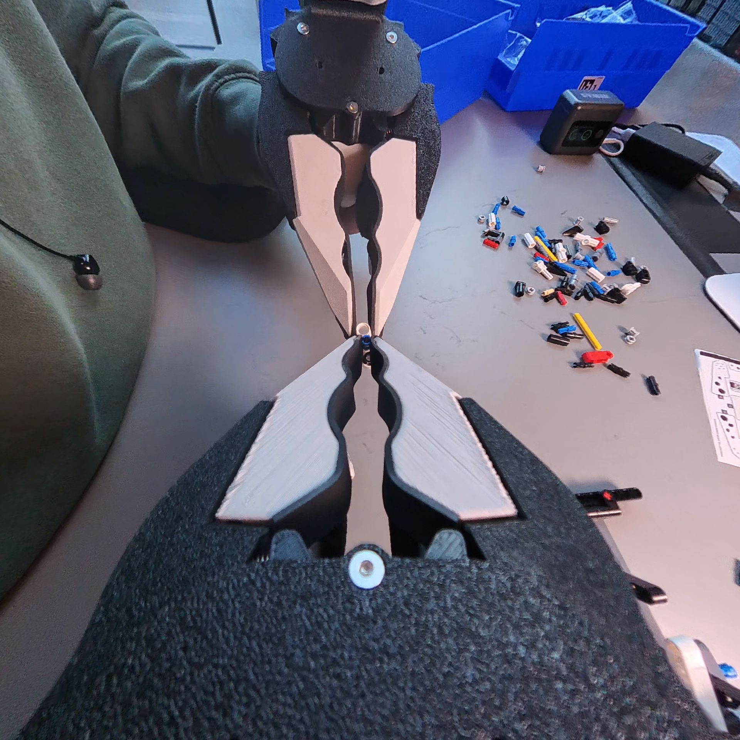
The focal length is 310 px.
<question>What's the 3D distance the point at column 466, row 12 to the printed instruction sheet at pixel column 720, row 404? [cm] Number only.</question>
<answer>60.6</answer>
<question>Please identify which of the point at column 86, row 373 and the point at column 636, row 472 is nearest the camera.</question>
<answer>point at column 86, row 373</answer>
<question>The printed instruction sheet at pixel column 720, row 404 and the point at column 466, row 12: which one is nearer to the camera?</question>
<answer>printed instruction sheet at pixel column 720, row 404</answer>
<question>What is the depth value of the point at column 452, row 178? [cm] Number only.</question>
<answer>38.9</answer>
